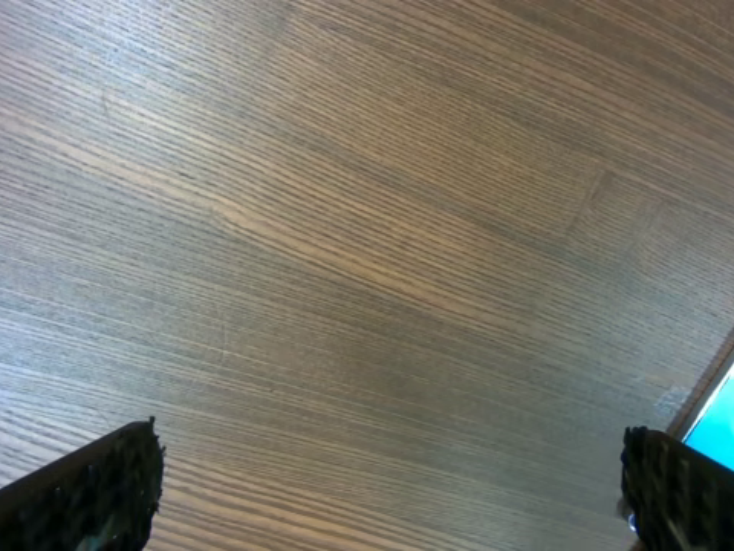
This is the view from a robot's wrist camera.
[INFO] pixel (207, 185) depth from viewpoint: 22.8 cm
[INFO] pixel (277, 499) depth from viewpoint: 27.2 cm
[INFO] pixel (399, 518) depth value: 28.1 cm
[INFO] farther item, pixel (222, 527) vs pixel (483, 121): Pixel (222, 527)
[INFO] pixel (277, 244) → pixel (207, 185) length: 4.0 cm
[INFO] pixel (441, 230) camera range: 24.0 cm
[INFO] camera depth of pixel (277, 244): 23.7 cm
